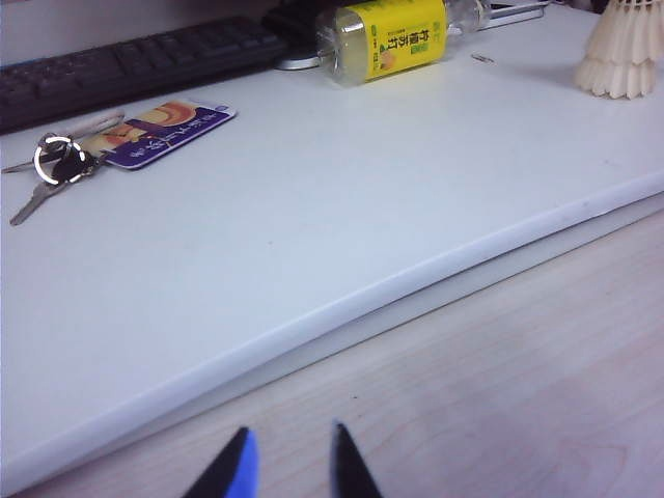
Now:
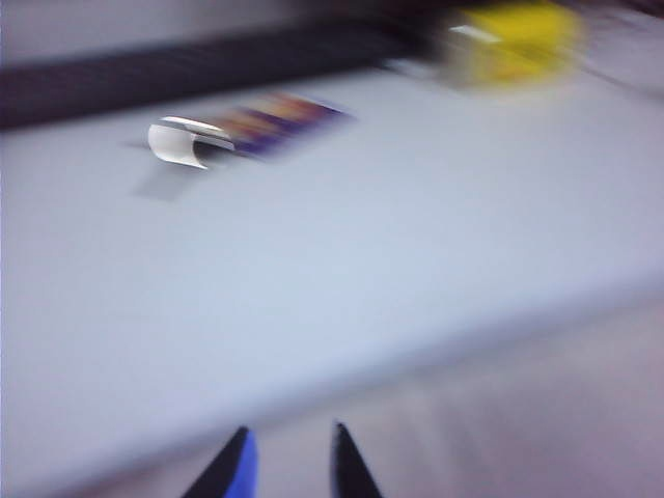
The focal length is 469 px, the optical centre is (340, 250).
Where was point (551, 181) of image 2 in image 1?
[422, 163]
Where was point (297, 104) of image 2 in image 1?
[173, 108]
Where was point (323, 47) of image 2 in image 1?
[199, 48]
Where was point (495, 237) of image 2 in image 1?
[366, 223]
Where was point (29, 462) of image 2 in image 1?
out of view
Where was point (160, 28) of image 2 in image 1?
[24, 41]
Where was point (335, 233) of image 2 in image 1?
[205, 237]
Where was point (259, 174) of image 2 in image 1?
[128, 184]
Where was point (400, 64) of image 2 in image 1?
[283, 61]
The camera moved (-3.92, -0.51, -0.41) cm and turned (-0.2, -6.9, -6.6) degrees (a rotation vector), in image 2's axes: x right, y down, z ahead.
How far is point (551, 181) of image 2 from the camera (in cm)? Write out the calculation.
In image 1: (422, 163)
Lens distortion: small
Corrected for the turn = (422, 163) rotated by (0.2, 6.9, 6.6) degrees = (492, 172)
Disparity in x = 492 - 551 = -59 px
Pixels from centre = 492 - 340 = 152 px
Depth = (focal length * move right - pixels from centre * move ahead) / disparity = (469 * (-3.92) - 152 * (-0.41)) / (-59) = (-1838.48 - (-62.32)) / (-59) = -1776.16 / (-59) = 30.1 cm
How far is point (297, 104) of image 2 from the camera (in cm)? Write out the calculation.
In image 1: (173, 108)
Lens distortion: small
Corrected for the turn = (173, 108) rotated by (0.2, 6.9, 6.6) degrees = (251, 96)
Disparity in x = 251 - 297 = -46 px
Pixels from centre = 251 - 340 = -89 px
Depth = (focal length * move right - pixels from centre * move ahead) / disparity = (469 * (-3.92) - (-89) * (-0.41)) / (-46) = (-1838.48 - 36.49) / (-46) = -1874.97 / (-46) = 40.8 cm
